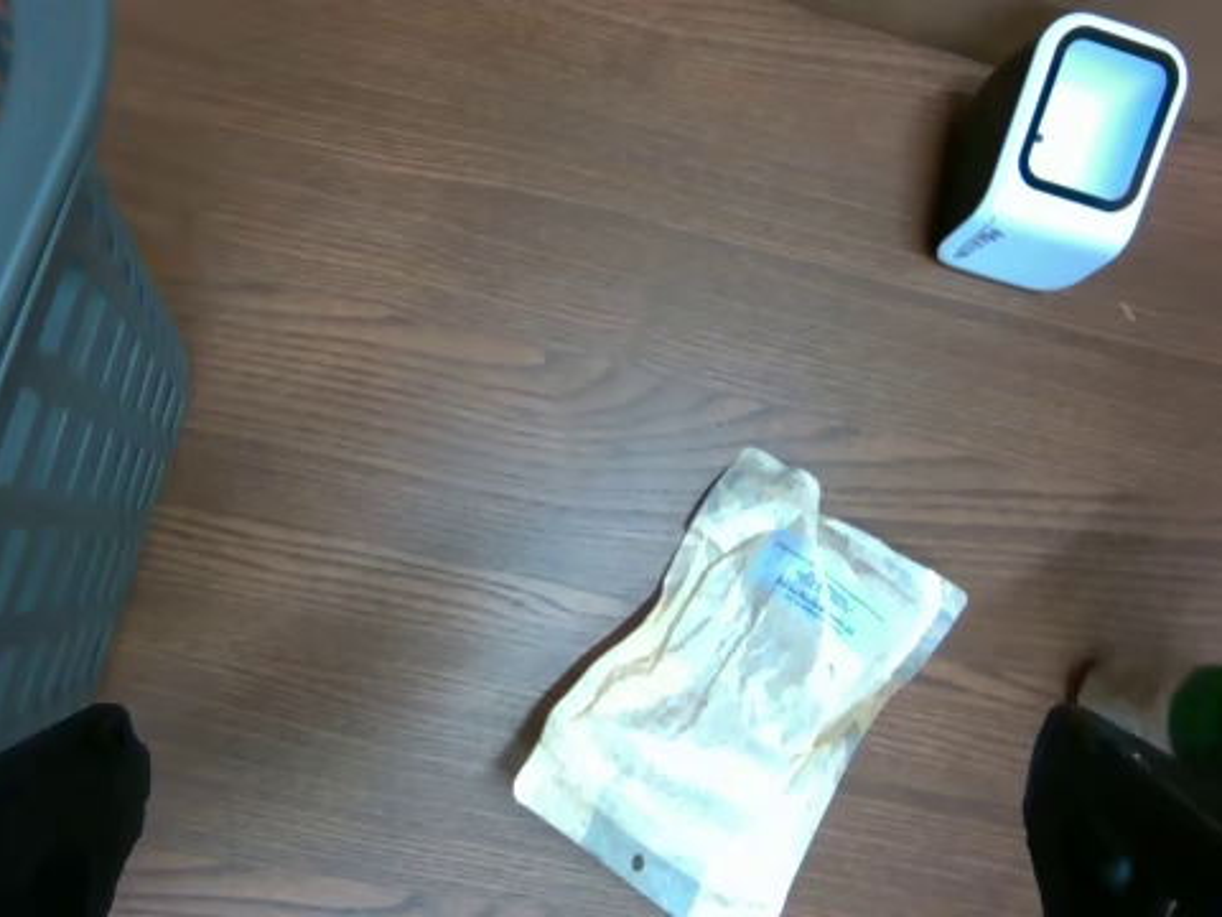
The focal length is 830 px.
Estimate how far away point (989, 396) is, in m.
0.492
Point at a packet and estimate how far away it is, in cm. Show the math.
Pixel: (701, 739)
Edges: (642, 624), (843, 768)
Apparent span = √((843 − 642)² + (768 − 624)²) = 247 px
True span ≈ 12.3 cm
Depth = focal length × true span / apparent span = 830 × 12.3 / 247 = 41.3 cm
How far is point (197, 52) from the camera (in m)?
0.452
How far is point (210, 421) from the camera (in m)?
0.425
